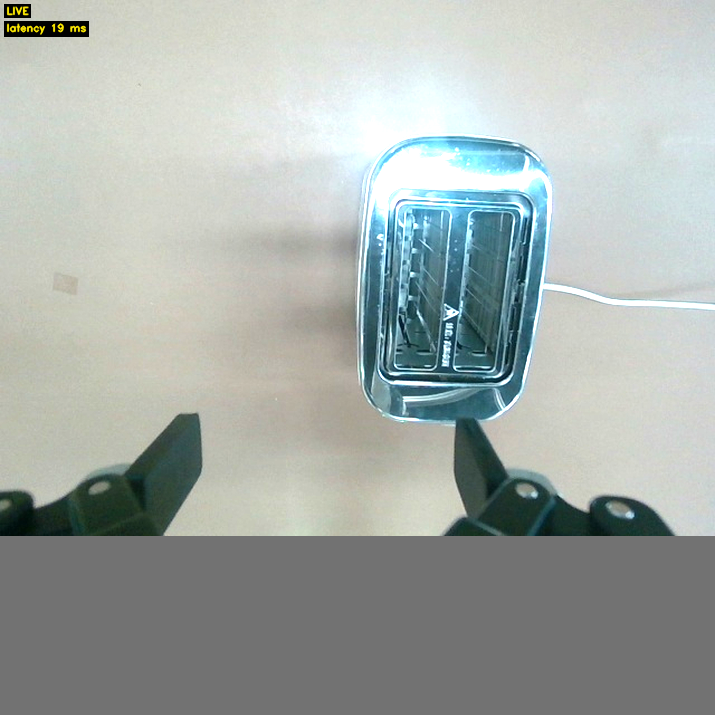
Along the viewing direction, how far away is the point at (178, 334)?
Its depth is about 55.5 cm.
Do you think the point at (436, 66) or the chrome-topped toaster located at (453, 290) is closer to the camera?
The chrome-topped toaster located at (453, 290) is nearer the lens.
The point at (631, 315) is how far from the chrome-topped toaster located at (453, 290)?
34.0 cm or so.
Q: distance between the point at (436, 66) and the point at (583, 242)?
Roughly 28.3 cm in a straight line.
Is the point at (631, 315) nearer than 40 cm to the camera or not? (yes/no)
no
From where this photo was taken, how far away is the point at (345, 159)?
Roughly 51.4 cm.
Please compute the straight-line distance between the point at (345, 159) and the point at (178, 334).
I get 30.8 cm.
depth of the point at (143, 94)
49.4 cm or so.
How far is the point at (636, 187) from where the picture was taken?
Maybe 52.8 cm.
